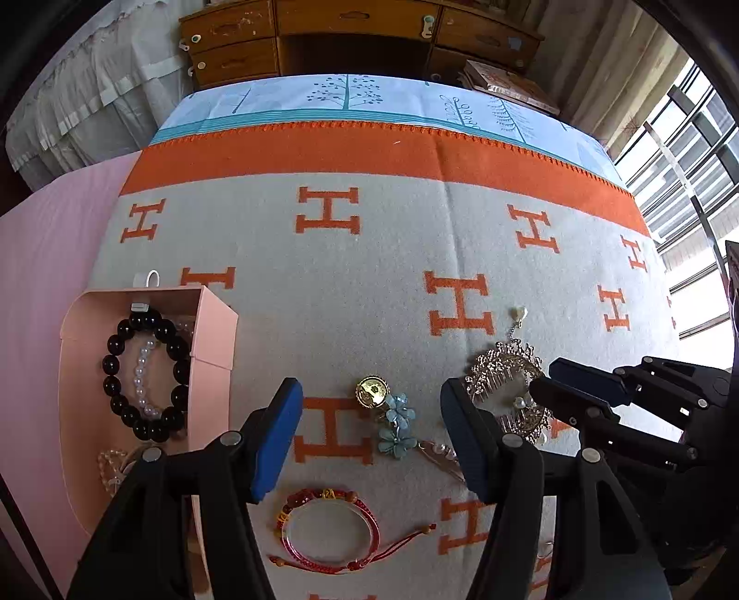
How far is the surface at [442, 299] from me, looking through this camera in cm? Answer: 18 cm
Which would the camera see as farther away: the surface at [598, 208] or the surface at [550, 521]? Answer: the surface at [598, 208]
How much further from the camera does the surface at [335, 239] appear to be than the surface at [354, 454] in cm? Answer: 4 cm
Please identify which of the surface at [525, 484] and the surface at [179, 291] is nearest the camera. Answer: the surface at [525, 484]
distance the surface at [442, 299] and the surface at [335, 239]
Answer in cm. Answer: 8 cm
